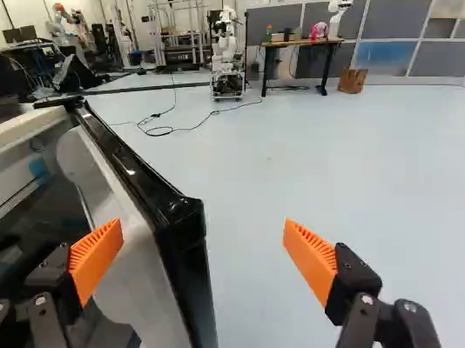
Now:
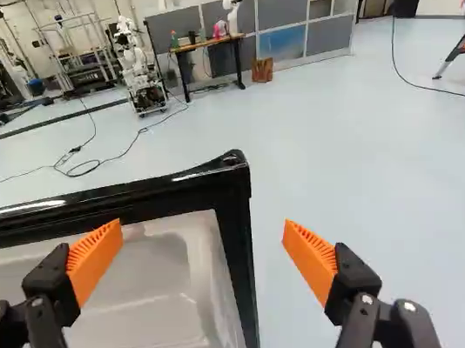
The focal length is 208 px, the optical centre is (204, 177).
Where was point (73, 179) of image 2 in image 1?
[150, 137]
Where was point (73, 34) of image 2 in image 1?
[178, 15]
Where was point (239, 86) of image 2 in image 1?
[321, 92]
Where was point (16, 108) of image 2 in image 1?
[117, 72]
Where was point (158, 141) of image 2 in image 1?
[226, 125]
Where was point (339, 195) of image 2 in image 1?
[388, 216]
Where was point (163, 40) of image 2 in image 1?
[257, 33]
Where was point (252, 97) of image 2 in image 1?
[331, 104]
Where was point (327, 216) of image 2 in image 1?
[368, 229]
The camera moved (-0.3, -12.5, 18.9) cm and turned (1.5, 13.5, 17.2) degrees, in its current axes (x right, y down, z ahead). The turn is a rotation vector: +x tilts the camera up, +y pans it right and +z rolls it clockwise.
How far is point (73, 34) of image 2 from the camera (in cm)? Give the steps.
In image 1: (178, 15)
Lens distortion: small
Without the rotation = (178, 15) rotated by (-1.5, -13.5, -17.2) degrees = (77, 33)
Disparity in x = 77 - 73 = 4 px, too small to triangulate
Depth: about 560.0 cm
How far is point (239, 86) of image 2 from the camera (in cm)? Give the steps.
In image 1: (321, 92)
Lens distortion: small
Without the rotation = (321, 92) rotated by (-1.5, -13.5, -17.2) degrees = (237, 84)
Disparity in x = 237 - 239 = -2 px, too small to triangulate
Depth: about 336.4 cm
